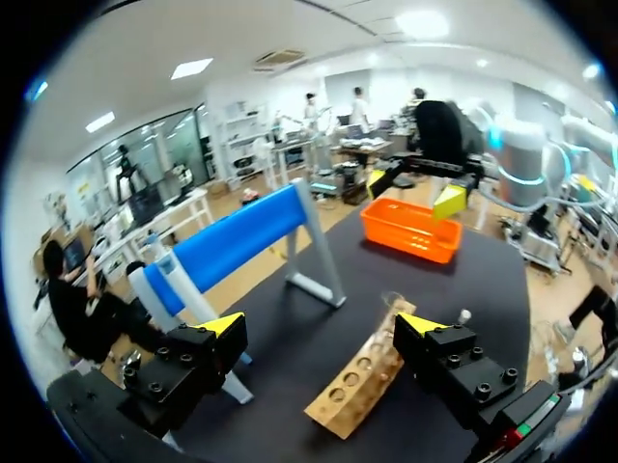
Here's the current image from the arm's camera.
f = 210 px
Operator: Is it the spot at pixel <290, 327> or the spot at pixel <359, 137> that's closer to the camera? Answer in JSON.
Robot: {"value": "spot at pixel <290, 327>"}
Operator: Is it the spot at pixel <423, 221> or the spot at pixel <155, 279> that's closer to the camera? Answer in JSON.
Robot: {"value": "spot at pixel <155, 279>"}
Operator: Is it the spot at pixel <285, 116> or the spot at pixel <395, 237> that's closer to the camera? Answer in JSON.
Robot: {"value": "spot at pixel <395, 237>"}
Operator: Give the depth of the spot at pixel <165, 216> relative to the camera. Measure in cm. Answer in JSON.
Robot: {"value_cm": 124.8}
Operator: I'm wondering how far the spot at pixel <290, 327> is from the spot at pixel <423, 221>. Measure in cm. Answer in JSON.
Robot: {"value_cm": 51.0}
